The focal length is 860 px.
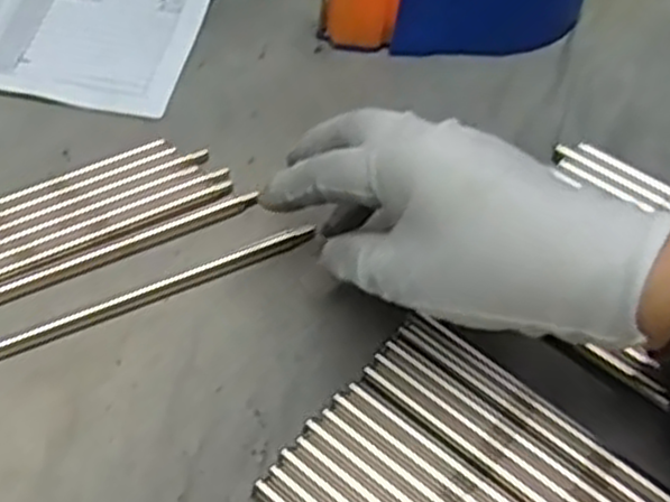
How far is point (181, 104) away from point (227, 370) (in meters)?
0.163

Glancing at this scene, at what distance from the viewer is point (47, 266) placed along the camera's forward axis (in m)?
0.363

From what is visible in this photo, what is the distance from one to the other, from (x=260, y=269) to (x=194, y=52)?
0.508 feet

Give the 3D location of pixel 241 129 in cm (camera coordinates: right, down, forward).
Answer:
(-4.8, -5.9, 43.3)

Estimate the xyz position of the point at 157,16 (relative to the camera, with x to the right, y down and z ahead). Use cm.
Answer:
(-10.0, -12.8, 48.3)

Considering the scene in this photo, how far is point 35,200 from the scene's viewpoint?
385 mm

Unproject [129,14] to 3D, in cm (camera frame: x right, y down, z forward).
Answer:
(-11.6, -13.1, 48.4)

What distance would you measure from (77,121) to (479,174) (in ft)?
0.755

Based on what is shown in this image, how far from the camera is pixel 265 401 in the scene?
332 mm

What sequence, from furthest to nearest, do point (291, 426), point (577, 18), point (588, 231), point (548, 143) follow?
1. point (577, 18)
2. point (548, 143)
3. point (291, 426)
4. point (588, 231)

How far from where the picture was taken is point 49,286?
357mm

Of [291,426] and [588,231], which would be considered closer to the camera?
[588,231]

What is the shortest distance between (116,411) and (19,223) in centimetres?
11.0

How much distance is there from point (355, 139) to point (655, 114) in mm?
193

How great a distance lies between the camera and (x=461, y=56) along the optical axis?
0.478m

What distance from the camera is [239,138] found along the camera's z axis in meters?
0.429

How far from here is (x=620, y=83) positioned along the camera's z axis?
467 millimetres

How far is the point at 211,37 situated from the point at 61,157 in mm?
116

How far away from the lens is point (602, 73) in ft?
1.542

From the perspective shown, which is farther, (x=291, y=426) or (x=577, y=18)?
(x=577, y=18)

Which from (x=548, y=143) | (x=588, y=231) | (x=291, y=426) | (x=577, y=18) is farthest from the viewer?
(x=577, y=18)

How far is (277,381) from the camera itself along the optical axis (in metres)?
0.337
